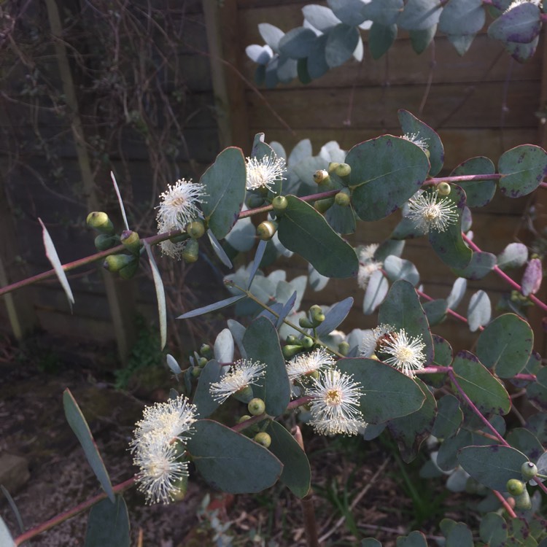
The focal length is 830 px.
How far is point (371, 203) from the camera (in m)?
0.268
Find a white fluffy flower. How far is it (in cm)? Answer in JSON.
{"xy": [158, 467], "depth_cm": 23.8}
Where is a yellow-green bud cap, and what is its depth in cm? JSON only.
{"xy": [117, 262], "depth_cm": 25.2}
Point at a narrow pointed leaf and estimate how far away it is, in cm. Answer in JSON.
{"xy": [86, 441], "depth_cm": 22.2}
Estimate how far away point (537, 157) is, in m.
0.297
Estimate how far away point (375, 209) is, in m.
0.267
